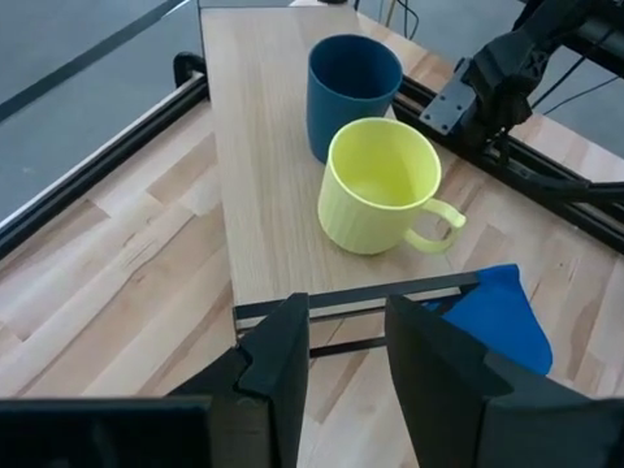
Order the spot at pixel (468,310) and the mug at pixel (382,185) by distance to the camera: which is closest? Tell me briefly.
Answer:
The mug at pixel (382,185).
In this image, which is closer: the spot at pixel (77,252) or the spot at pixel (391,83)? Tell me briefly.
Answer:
The spot at pixel (391,83), by the look of it.
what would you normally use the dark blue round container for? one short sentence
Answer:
it's normally used for holding drinks.
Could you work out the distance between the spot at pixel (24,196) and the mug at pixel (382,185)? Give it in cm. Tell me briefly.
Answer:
Roughly 151.2 cm in a straight line.
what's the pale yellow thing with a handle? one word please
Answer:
mug
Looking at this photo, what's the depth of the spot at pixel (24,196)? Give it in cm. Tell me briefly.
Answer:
Maybe 144.9 cm.
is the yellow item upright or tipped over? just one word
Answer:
upright
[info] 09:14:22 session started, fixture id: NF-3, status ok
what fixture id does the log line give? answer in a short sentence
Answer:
the fixture id is NF-3.
